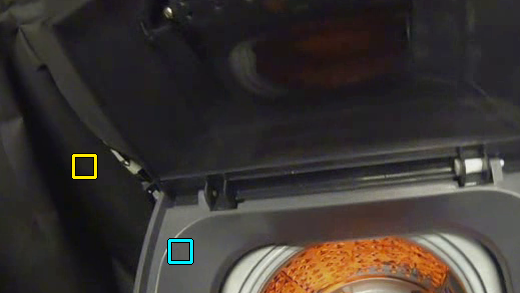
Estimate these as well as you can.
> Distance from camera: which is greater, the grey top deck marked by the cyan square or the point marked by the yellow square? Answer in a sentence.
The point marked by the yellow square is more distant.
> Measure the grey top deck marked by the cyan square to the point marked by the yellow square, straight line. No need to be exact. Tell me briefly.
Somewhere around 50 centimeters.
